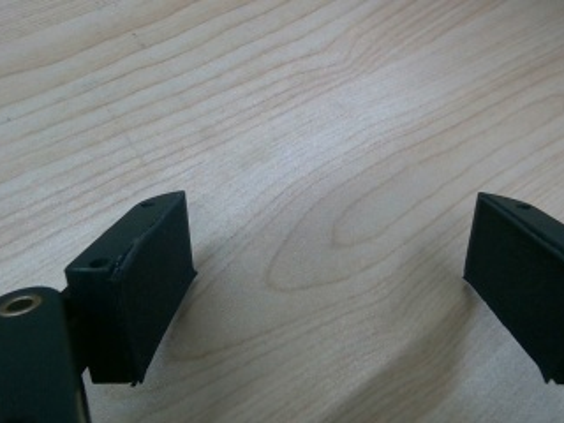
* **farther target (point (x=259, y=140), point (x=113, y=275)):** point (x=259, y=140)
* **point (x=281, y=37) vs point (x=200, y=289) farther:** point (x=281, y=37)
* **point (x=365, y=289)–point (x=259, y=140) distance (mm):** 58
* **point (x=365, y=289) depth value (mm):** 103
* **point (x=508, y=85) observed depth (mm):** 135
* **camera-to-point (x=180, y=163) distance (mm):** 122
